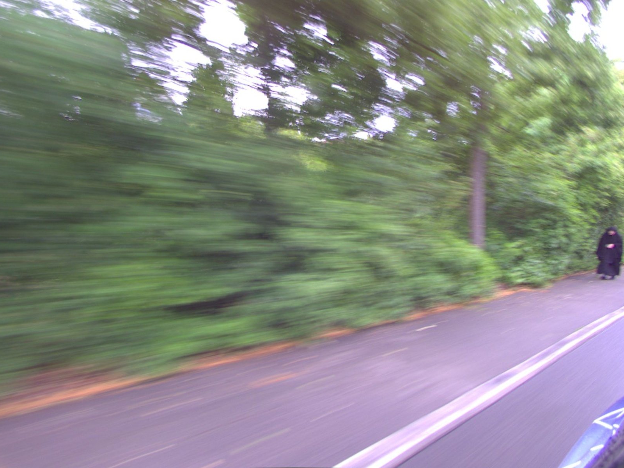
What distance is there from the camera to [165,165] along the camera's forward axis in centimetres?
331

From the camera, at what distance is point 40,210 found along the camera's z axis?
9.58 ft

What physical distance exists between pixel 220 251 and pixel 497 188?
30.1 feet

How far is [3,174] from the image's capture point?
287 cm

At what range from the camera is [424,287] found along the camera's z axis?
5.98 m

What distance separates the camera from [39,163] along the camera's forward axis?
2704 mm

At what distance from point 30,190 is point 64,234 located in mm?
438

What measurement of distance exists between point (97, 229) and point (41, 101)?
103 centimetres

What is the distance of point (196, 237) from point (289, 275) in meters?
1.38

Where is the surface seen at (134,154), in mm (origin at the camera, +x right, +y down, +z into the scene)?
(-1540, -667, 3290)

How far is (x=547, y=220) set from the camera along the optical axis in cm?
993

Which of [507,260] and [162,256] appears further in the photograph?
[507,260]

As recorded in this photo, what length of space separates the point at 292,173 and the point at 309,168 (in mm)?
654

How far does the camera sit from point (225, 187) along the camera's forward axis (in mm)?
3834

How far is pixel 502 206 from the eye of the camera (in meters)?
10.3

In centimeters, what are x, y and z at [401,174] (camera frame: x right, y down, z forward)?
(135, -87, 593)

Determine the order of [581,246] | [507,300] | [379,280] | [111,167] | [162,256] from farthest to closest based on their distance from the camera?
[581,246] → [507,300] → [379,280] → [162,256] → [111,167]

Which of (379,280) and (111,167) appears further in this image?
(379,280)

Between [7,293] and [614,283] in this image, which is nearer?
[7,293]

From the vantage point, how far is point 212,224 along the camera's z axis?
3.84 metres

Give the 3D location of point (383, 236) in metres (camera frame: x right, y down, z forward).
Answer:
(1.00, 0.03, 5.52)

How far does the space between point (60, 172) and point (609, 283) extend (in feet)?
40.4

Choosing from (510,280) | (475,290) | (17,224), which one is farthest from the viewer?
(510,280)
